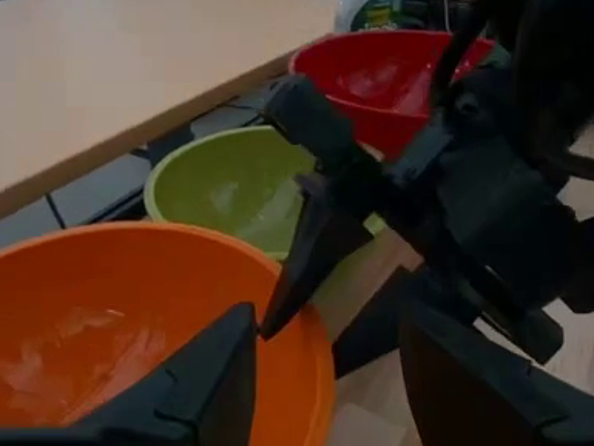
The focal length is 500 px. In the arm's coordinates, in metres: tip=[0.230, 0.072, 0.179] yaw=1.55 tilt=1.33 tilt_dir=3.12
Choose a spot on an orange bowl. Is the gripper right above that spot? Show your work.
Orange bowl: pixel (59, 343)
Where the gripper would land: below the picture
Offset right in the picture ≈ -0.146 m
Offset up in the picture ≈ 0.128 m
Picture right, in the arm's axes = (cos(yaw), sin(yaw)) = (cos(1.55), sin(1.55)) = (0.021, 1.000)
Picture up, in the arm's axes = (-sin(yaw), cos(yaw)) = (-1.000, 0.021)
Move = offset right · picture right + offset up · picture up = -0.146 · (0.021, 1.000) + 0.128 · (-1.000, 0.021) = (-0.131, -0.143) m
New position = tip + move = (0.230, 0.072) + (-0.131, -0.143) = (0.099, -0.071) m
Distance to move = √((-0.131)² + (-0.143)²) = 0.194 m
Lined up (within 0.02 m)? 0.194 ≥ 0.02, so no
